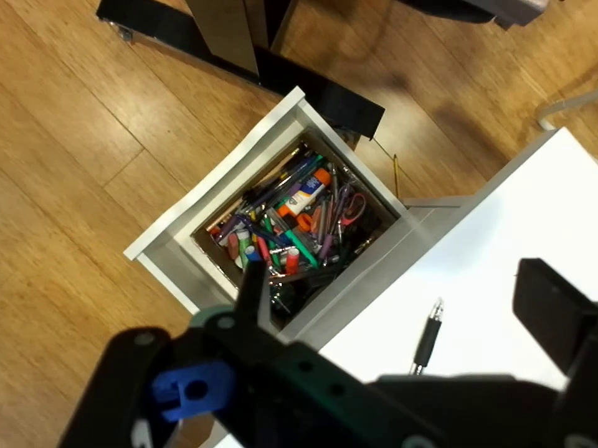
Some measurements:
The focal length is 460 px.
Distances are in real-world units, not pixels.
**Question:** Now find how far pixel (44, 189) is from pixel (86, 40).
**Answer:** 357 mm

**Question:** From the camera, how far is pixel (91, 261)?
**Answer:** 1088 mm

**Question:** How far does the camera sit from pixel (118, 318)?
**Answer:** 1097 mm

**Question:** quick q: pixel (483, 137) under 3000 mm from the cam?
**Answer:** yes

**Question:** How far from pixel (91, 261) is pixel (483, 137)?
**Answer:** 987 mm

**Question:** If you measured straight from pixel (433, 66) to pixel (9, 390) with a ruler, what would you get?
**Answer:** 1277 mm

